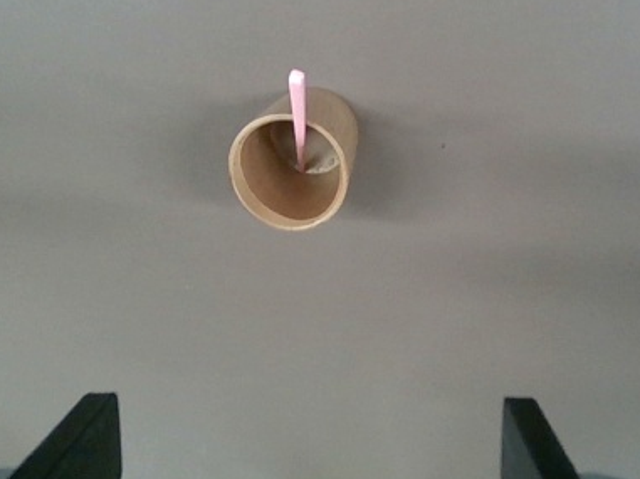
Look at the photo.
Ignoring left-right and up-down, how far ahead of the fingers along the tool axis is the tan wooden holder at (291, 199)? 324 millimetres
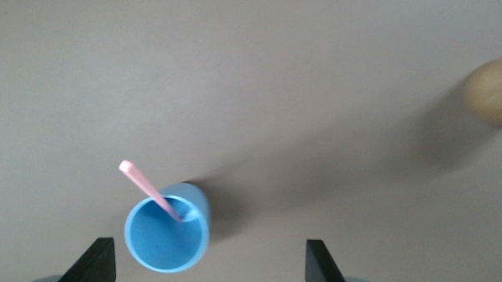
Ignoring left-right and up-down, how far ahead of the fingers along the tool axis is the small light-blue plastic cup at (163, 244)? 187 millimetres
